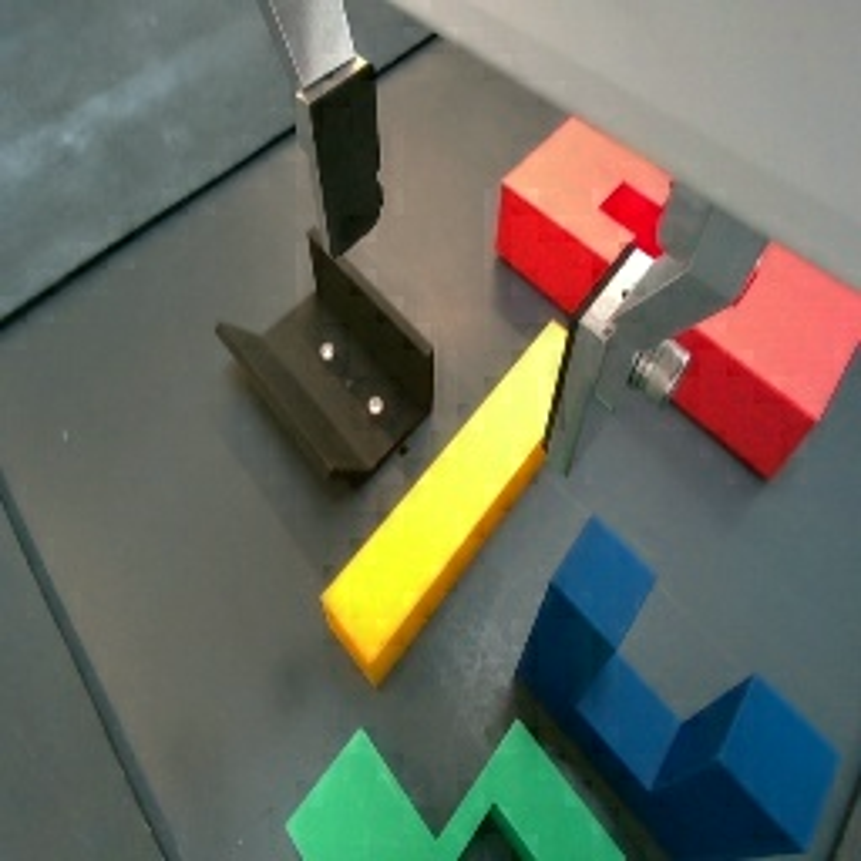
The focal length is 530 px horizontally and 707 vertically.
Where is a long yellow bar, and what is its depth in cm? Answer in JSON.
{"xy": [388, 593], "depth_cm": 26.7}
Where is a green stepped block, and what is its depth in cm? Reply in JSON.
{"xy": [358, 812], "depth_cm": 23.2}
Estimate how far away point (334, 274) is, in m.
0.362
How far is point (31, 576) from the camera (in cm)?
29.8
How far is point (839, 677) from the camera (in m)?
0.285
